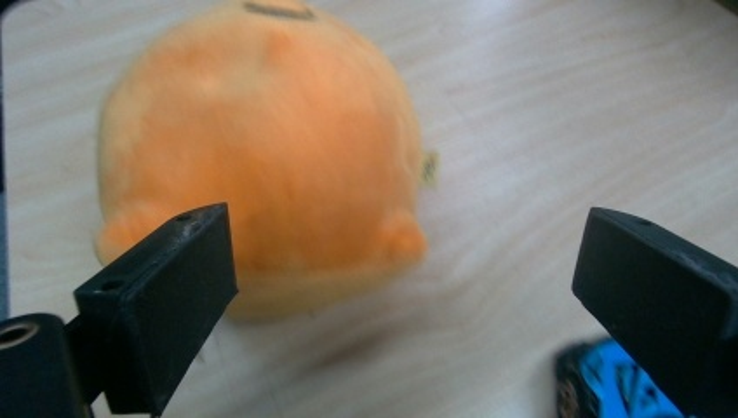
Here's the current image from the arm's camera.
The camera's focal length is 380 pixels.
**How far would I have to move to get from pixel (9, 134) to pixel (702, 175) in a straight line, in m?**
Around 0.428 m, point to point.

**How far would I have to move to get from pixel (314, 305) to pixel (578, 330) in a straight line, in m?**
Around 0.126 m, point to point.

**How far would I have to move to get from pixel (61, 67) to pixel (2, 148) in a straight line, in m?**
Around 0.076 m, point to point.

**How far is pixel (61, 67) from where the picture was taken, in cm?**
Pixel (61, 67) sits about 27.5 cm away.

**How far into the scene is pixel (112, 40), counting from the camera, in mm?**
287 mm or so.

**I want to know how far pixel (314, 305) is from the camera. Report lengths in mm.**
I'd say 180 mm.

